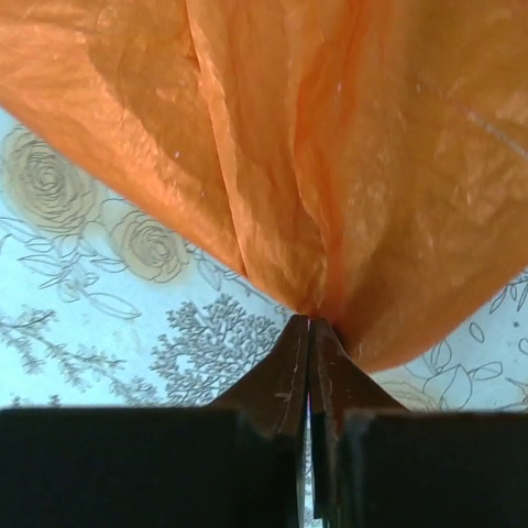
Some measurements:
fingertips to the orange paper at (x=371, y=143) along approach axis ... 30 millimeters
the orange paper horizontal side vs hand ... right
